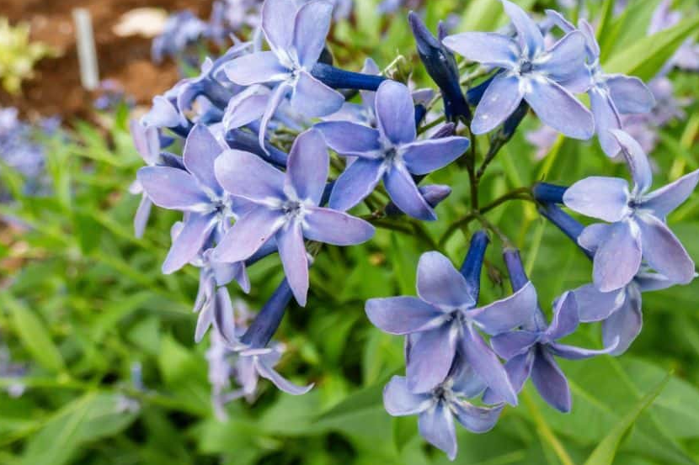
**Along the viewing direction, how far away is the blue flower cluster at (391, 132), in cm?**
about 12.1 cm

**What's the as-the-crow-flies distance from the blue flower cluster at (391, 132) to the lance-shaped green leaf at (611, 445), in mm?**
about 52 mm

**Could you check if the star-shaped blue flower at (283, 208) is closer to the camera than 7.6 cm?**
no

